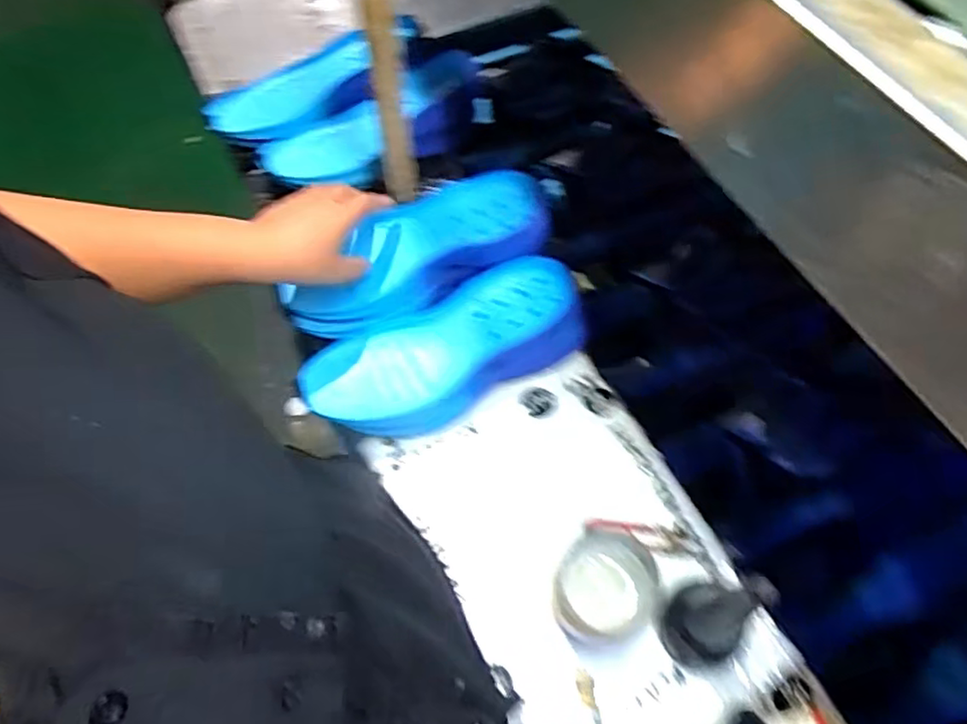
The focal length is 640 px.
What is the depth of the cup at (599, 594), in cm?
52.4
